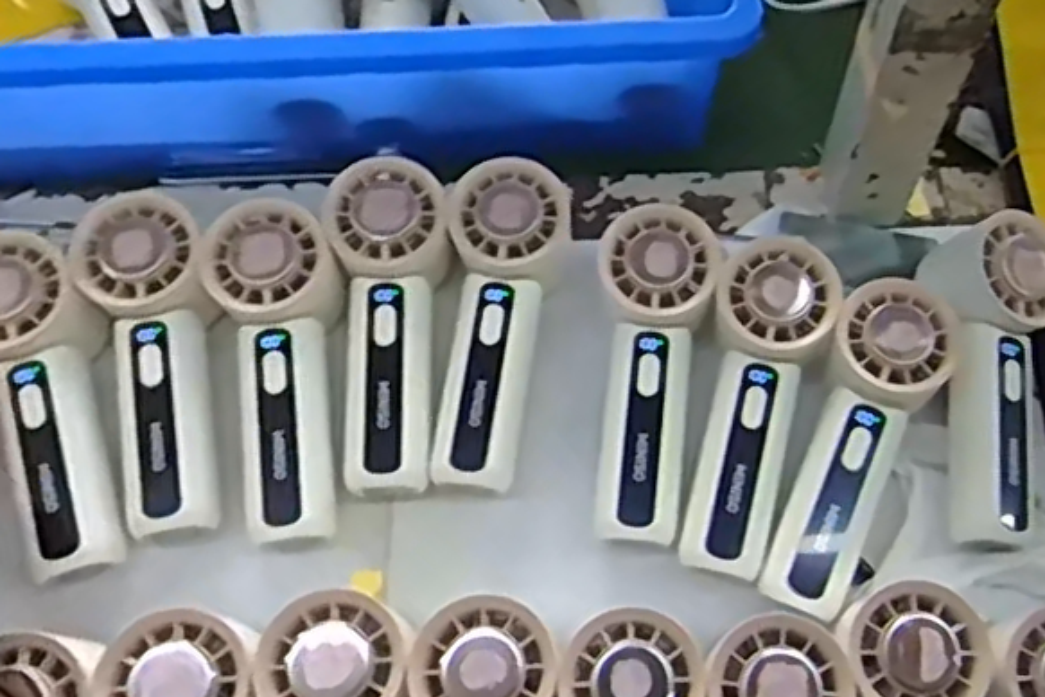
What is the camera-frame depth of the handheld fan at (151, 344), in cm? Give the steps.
Opposite edges: (123, 194), (196, 529)
Actual size parallel to the image plane: about 15.4 cm
Size in the image = sqrt((196 - 123)^2 + (529 - 194)^2) = 343 px
Focal length: about 1010 px
Distance from the camera = focal length * actual size / size in the image = 1010 * 15.4 / 343 = 45.3 cm
